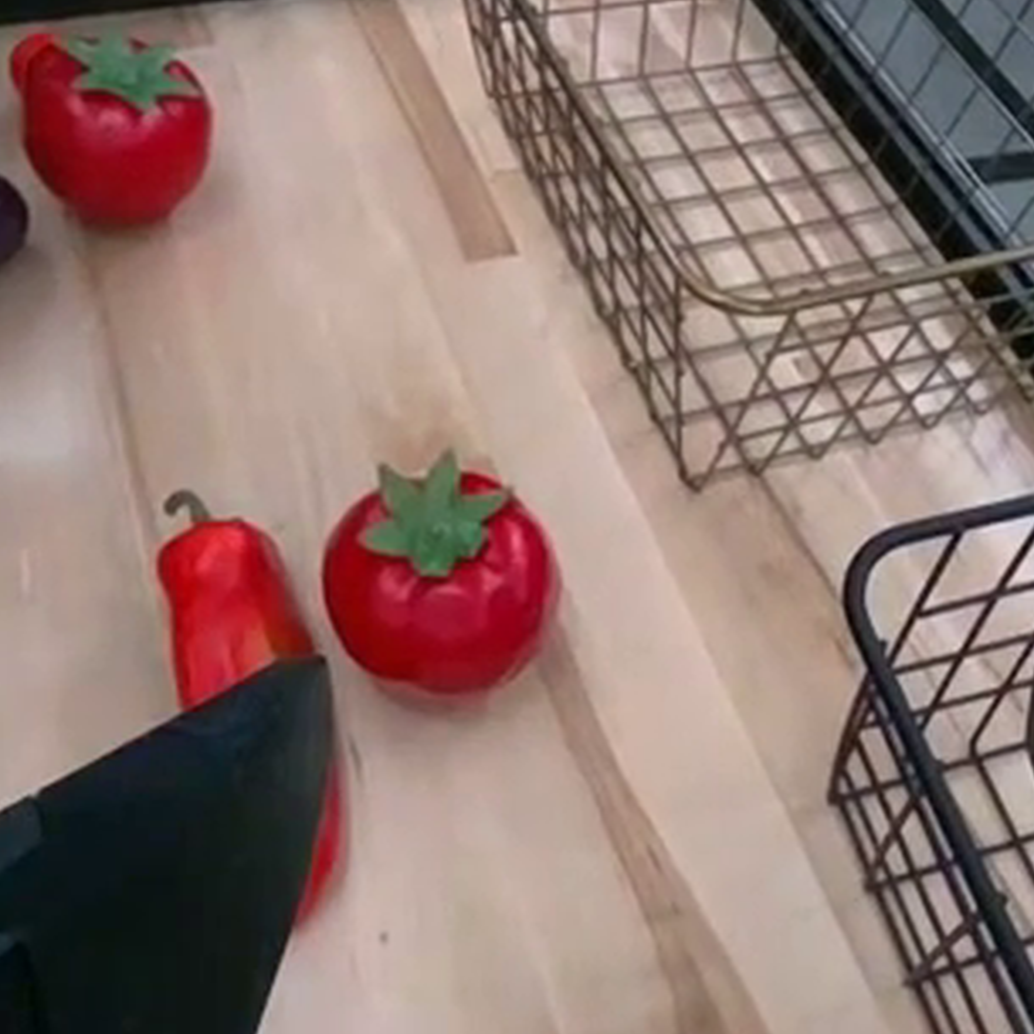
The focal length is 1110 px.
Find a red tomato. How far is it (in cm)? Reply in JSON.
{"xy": [116, 110], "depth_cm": 40.3}
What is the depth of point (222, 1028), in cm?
8.2
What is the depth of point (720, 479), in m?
0.412
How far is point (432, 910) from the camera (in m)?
0.315
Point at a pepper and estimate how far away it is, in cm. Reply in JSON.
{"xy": [222, 574], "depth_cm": 32.8}
